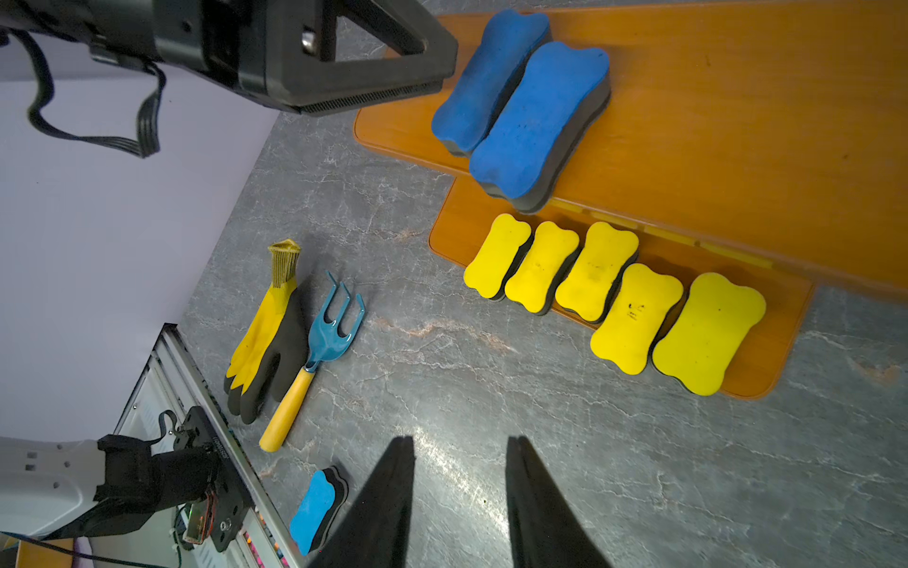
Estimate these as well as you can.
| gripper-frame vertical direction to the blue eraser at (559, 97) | up |
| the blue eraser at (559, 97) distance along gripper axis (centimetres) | 9.5 |
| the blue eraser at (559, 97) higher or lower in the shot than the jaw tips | higher |
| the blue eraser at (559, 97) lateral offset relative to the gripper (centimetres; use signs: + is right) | +4.4 |
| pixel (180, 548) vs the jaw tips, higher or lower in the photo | lower |
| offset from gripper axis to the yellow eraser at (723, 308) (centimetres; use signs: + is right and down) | (+17.1, +2.1) |
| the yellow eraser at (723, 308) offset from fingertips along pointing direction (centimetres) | 11.4 |
